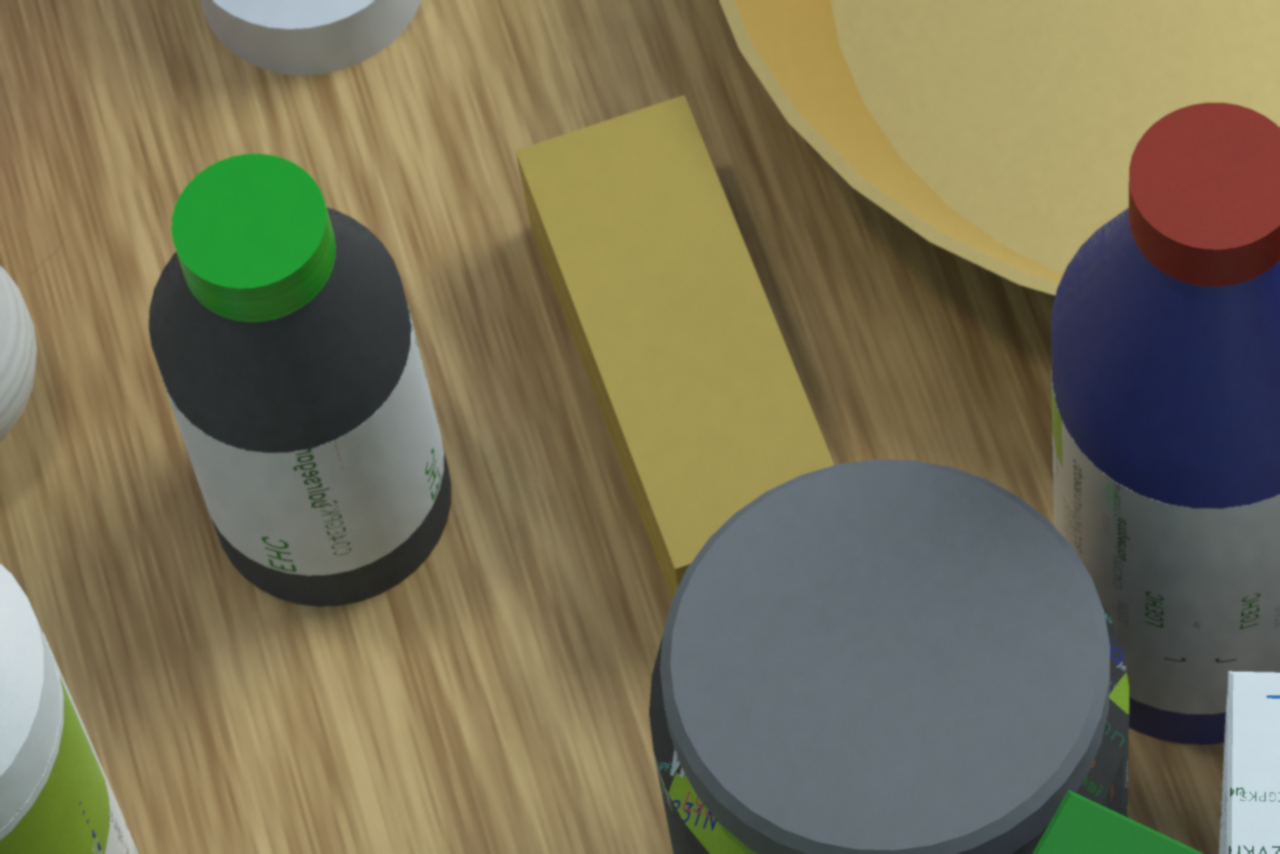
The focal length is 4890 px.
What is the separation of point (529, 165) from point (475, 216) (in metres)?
0.04

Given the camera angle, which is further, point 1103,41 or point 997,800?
point 1103,41

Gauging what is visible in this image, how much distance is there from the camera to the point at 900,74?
1.07 meters

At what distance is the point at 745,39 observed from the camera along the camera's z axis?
102.9cm

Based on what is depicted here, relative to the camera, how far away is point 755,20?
3.405ft

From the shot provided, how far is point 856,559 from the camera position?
88.1cm

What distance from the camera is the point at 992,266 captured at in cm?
99.8

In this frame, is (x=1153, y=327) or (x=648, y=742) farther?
(x=648, y=742)

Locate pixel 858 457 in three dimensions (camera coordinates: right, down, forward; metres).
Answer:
(0.046, 0.006, 1.030)

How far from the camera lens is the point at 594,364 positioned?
101.7cm

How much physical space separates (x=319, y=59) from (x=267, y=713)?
0.16 meters

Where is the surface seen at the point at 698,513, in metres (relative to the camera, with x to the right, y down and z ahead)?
(0.012, 0.018, 0.992)

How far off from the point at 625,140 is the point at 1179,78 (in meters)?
0.12

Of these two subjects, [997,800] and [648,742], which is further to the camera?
[648,742]

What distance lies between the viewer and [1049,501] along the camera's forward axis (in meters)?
1.02

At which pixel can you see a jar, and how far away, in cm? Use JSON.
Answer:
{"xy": [885, 673], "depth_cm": 87.0}

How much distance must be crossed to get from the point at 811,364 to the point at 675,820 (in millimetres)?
175

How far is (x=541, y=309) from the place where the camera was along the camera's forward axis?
1054 millimetres
